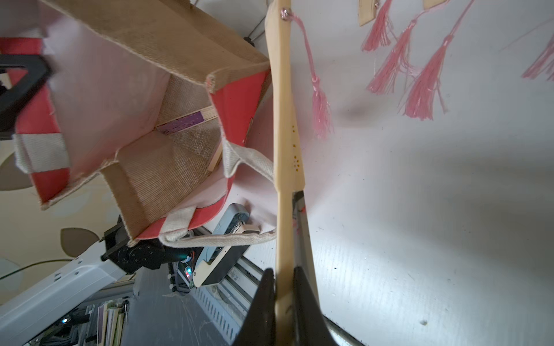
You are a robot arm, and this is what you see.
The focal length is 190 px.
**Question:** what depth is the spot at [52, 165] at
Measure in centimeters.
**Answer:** 21.1

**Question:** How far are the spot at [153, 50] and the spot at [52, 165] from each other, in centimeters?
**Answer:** 17.8

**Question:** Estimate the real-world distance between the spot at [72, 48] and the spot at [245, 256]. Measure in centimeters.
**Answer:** 33.0

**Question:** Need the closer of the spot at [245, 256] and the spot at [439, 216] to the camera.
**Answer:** spot at [439, 216]

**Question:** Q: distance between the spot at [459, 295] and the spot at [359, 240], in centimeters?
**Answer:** 8.9

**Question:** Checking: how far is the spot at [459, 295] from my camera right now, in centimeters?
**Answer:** 16.6

